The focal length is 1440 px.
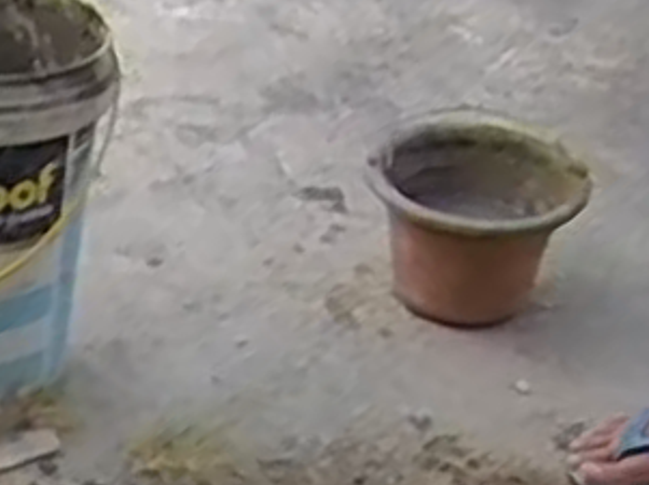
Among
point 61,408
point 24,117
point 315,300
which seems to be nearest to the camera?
point 24,117

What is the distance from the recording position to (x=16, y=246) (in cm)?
128.3

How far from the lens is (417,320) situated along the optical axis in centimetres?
169.8

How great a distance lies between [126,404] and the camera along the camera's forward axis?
144.2 cm

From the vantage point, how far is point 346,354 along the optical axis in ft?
5.291

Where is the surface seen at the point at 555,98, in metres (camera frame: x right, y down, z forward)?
(0.356, -0.222, 2.240)

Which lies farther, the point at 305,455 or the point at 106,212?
the point at 106,212

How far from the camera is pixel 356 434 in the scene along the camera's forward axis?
4.896ft

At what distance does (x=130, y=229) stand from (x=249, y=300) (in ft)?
0.685

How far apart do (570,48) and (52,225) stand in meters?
1.365

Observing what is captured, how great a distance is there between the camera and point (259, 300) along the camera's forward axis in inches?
66.39

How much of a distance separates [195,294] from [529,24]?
1.012 metres

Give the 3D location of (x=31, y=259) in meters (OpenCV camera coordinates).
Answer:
(-0.267, 0.016, 1.305)

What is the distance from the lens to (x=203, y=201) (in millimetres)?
1868

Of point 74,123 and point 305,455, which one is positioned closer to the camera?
point 74,123

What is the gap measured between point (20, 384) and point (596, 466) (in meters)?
0.570

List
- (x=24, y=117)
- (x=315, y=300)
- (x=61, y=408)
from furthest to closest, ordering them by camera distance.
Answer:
(x=315, y=300) → (x=61, y=408) → (x=24, y=117)

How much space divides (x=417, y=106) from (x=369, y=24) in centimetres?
39.3

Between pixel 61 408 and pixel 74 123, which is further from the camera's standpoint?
pixel 61 408

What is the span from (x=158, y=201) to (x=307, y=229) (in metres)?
0.197

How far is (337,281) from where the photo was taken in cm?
174.2

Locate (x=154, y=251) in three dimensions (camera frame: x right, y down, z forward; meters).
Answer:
(-0.211, 0.011, 1.785)

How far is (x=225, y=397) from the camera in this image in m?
1.500
